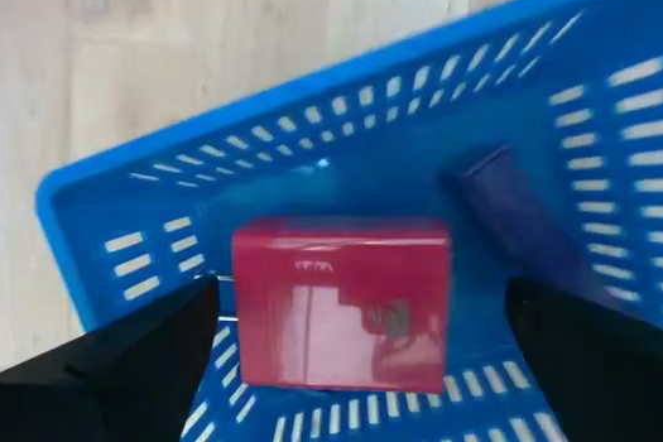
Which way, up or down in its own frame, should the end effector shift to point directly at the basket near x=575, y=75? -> Up.
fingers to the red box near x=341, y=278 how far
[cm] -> 0.7 centimeters.
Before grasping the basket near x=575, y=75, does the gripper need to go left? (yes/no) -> No.
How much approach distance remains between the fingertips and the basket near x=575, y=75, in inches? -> 1.4 inches.
